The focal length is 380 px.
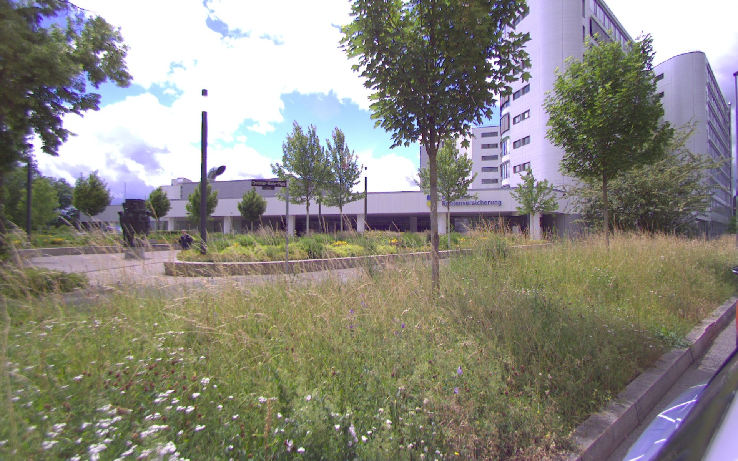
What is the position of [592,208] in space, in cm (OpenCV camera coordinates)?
(1148, -86, 1921)

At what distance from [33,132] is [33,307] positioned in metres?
8.74

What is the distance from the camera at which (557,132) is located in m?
11.8

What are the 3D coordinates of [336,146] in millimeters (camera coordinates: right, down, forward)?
(-1675, -4635, 23226)

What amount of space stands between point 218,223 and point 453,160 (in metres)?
44.8

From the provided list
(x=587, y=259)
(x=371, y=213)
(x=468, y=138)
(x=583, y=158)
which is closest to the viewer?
(x=468, y=138)

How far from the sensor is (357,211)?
151 ft

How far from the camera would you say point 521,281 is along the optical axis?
706cm

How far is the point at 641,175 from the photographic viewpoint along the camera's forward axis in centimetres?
1710

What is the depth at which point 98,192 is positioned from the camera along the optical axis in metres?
30.8

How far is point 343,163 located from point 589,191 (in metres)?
13.0

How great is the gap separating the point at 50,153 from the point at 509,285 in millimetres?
12788

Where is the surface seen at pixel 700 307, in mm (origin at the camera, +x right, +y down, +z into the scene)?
(5418, 1258, 6137)

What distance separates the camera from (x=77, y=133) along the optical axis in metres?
11.8

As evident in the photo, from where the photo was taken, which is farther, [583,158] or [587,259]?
[583,158]

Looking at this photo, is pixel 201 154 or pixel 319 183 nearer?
pixel 201 154

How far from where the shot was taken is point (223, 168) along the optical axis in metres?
66.4

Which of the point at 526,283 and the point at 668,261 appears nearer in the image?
the point at 526,283

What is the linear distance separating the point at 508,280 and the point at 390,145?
3.10 metres

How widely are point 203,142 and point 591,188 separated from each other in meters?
18.4

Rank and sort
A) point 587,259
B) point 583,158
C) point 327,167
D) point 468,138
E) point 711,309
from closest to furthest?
point 468,138
point 711,309
point 587,259
point 583,158
point 327,167

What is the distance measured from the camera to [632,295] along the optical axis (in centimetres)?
645

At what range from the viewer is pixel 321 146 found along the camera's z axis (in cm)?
2081
